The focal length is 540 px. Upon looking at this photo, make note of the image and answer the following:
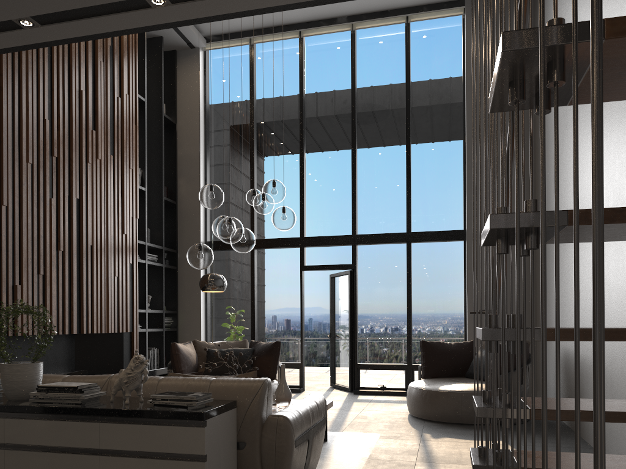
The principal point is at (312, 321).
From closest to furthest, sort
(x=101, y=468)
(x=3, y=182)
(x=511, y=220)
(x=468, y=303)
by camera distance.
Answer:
(x=511, y=220), (x=101, y=468), (x=3, y=182), (x=468, y=303)

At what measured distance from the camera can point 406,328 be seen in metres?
8.40

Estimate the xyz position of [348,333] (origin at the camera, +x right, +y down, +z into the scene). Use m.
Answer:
(0.58, 0.20, 8.76)

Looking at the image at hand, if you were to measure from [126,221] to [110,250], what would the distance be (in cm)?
59

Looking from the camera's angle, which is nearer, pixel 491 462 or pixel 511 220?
pixel 511 220

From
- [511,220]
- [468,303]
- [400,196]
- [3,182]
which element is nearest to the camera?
[511,220]

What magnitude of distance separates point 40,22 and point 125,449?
86.5 inches

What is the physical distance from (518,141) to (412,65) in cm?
845

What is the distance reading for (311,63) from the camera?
878 cm

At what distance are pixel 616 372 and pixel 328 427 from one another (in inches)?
111

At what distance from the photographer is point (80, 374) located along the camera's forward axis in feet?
11.8

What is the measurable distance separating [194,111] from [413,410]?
20.3 feet

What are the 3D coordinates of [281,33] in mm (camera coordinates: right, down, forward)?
(-515, -4706, 8746)

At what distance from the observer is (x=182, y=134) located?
9.03 m

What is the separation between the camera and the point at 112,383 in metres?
3.15

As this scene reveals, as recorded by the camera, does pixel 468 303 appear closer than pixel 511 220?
No

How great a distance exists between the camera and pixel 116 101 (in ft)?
23.3

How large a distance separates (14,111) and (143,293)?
3201 millimetres

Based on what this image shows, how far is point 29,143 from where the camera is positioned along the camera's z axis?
18.4 feet

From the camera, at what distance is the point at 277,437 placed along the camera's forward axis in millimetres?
2901

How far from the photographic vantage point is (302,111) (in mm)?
8695

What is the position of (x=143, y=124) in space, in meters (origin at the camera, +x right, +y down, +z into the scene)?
(-2.57, -2.98, 8.10)
